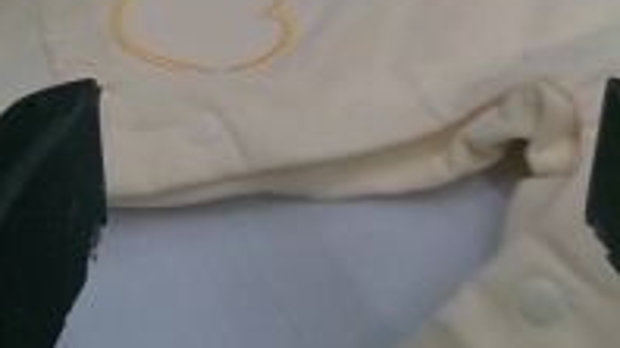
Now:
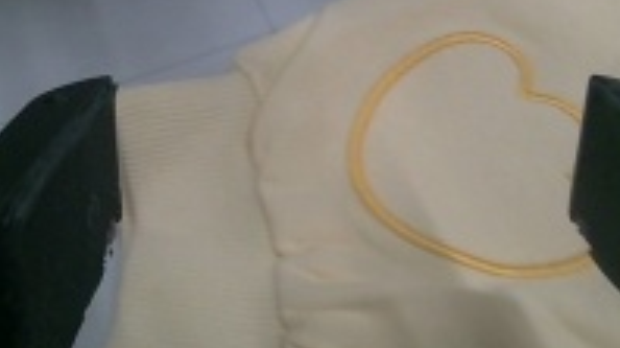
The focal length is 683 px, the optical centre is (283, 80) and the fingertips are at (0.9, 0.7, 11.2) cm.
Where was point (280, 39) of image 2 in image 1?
out of view
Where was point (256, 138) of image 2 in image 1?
[42, 10]
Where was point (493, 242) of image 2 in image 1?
[209, 56]
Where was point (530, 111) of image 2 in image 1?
out of view
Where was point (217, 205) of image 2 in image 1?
[15, 53]
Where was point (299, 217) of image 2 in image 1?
[70, 52]
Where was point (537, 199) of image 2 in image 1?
[242, 29]
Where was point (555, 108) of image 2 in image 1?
out of view
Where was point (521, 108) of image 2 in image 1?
out of view
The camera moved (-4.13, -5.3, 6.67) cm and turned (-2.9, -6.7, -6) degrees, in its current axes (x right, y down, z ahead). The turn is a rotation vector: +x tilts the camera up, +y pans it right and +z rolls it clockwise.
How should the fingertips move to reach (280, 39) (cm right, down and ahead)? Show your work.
Same point in image 1: out of view, so can't triangulate
Depth ~ 17.1 cm
Right of the camera = (x - centre x) * depth / focal length = (280 - 283) * 17.1 / 683 = -0.1 cm
Down from the camera = (y - centre y) * depth / focal length = (39 - 80) * 17.1 / 683 = -1.0 cm
Offset = (right, down, depth) - fingertips = (-0.1, -1.0, 17.1) - (0.9, 0.7, 11.2) = (-1.0, -1.7, 5.9) cm
Between the fingers? no
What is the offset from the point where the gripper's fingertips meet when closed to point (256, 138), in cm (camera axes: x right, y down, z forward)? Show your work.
Same point in image 1: (42, 10)
Lens distortion: small
Without the rotation = (42, 10) rotated by (2.9, 6.7, 6) degrees = (137, -42)
Disparity in y = -42 - 138 = -180 px
Pixels from centre = -42 - 80 = -122 px
Depth = (focal length * move down - pixels from centre * move ahead) / disparity = (683 * (-5.3) - (-122) * 6.67) / (-180) = (-3619.9 - (-813.74)) / (-180) = -2806.16 / (-180) = 15.6 cm
Right of the camera = (x - centre x) * depth / focal length = (256 - 283) * 15.6 / 683 = -0.6 cm
Down from the camera = (y - centre y) * depth / focal length = (138 - 80) * 15.6 / 683 = 1.3 cm
Offset = (right, down, depth) - fingertips = (-0.6, 1.3, 15.6) - (0.9, 0.7, 11.2) = (-1.5, 0.6, 4.4) cm
Between the fingers? no
